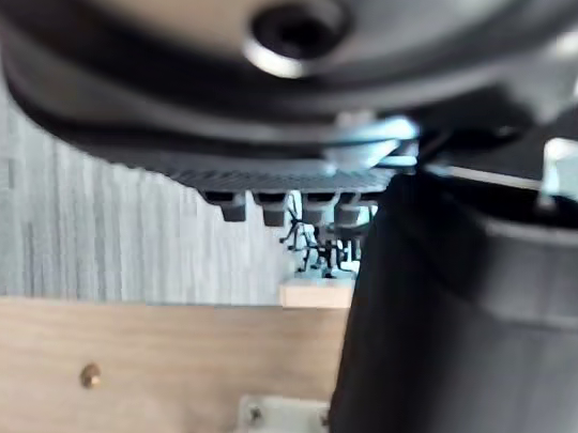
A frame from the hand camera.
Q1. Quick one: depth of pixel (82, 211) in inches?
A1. 36.0 inches.

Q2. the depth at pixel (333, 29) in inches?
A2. 1.6 inches.

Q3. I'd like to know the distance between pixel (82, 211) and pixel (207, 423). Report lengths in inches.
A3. 37.6 inches.

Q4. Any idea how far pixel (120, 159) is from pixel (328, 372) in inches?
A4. 5.1 inches.

